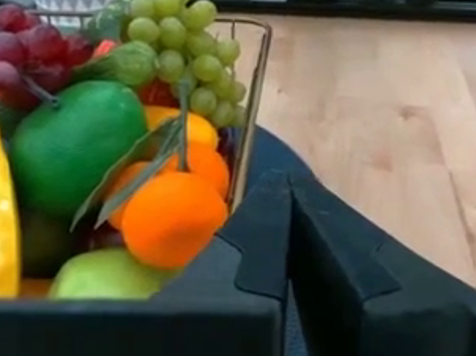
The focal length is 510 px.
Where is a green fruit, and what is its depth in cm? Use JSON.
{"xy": [71, 139], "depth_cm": 25.3}
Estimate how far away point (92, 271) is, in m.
0.225
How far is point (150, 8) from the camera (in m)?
0.320
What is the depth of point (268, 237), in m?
0.076
